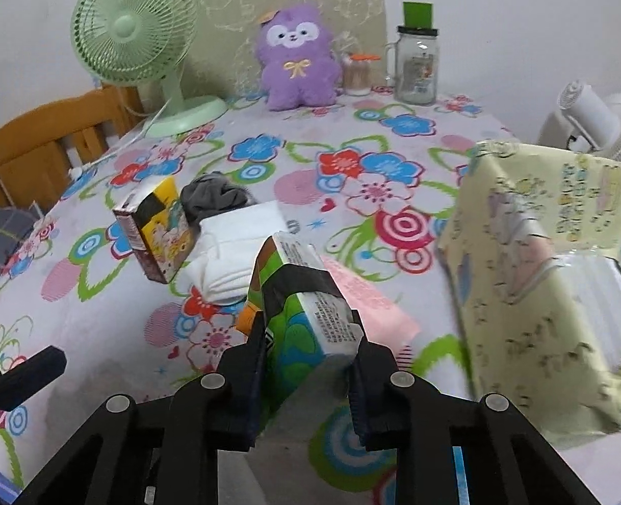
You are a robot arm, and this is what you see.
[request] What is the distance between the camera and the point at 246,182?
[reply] ~333 mm
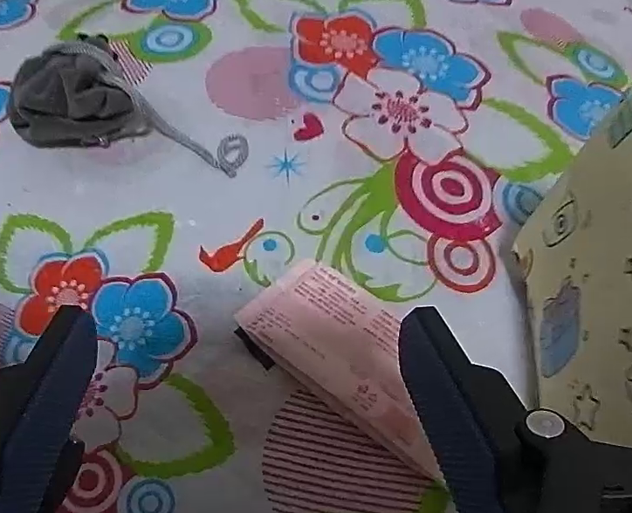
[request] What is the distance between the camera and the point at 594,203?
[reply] ~149 mm
